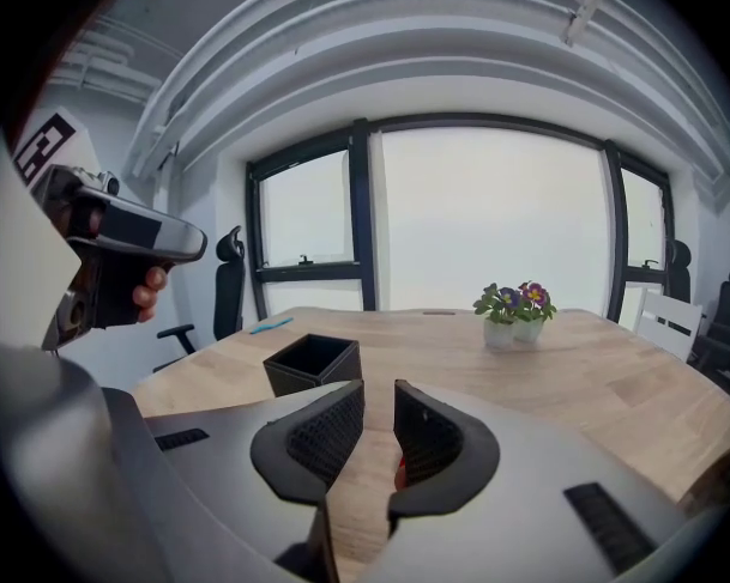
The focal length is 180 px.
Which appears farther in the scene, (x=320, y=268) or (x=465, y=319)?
(x=320, y=268)

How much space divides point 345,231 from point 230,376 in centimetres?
94.3

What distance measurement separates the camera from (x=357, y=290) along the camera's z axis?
1.087m

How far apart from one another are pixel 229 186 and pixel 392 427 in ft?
5.183

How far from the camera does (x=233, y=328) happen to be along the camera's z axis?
0.746 metres

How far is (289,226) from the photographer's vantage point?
1.190 m

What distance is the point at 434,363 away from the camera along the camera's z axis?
0.347 meters

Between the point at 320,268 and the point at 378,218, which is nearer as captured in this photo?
the point at 378,218

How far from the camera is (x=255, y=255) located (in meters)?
1.261

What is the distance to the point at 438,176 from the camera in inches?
33.60

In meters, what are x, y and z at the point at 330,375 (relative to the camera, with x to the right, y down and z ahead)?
(-0.036, 0.086, 0.174)

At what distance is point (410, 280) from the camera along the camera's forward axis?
3.359 ft

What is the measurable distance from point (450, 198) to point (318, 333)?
0.934 metres

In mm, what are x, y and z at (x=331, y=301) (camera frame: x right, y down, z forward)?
(-218, 62, 1166)

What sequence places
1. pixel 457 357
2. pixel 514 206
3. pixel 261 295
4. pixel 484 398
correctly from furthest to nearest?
pixel 261 295 → pixel 514 206 → pixel 457 357 → pixel 484 398

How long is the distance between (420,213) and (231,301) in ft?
3.519

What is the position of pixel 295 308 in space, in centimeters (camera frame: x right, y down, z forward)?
(-34.5, 8.2, 86.8)

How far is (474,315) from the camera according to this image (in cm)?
58.3

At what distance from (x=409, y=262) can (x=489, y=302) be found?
0.677m

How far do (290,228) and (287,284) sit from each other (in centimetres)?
39.8

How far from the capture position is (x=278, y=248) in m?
1.259

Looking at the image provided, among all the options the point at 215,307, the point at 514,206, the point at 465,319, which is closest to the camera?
the point at 465,319
